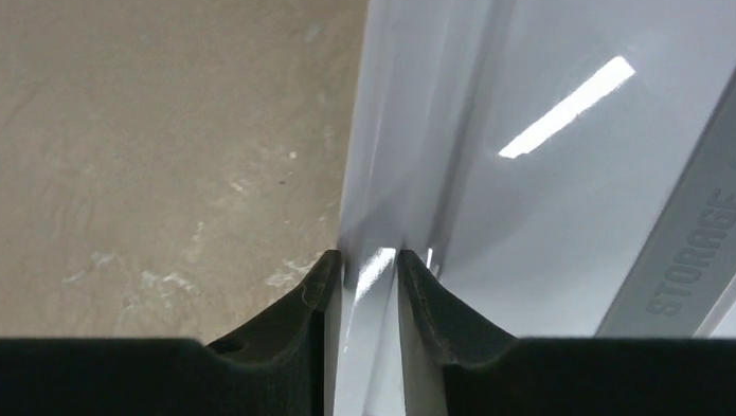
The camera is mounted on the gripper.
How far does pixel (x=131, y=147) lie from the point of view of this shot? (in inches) around 5.8 inches
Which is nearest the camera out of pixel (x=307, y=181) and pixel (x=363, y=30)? pixel (x=363, y=30)
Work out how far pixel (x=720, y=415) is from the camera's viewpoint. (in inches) around 1.2 inches
